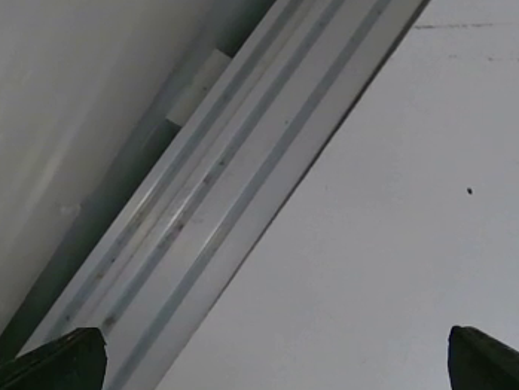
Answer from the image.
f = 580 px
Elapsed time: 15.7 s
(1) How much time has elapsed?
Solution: 15.7 seconds have elapsed.
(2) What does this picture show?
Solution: A grooved, dirt-speckled metal track runs diagonally beside a plain pale surface, with dark gripper tips at the bottom corners.
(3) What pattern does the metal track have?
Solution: Parallel lengthwise grooves
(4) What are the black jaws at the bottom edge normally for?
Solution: Gripping objects
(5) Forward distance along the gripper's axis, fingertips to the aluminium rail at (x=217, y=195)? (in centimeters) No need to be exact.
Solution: About 23 cm
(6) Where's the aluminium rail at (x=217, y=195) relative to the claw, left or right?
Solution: Left
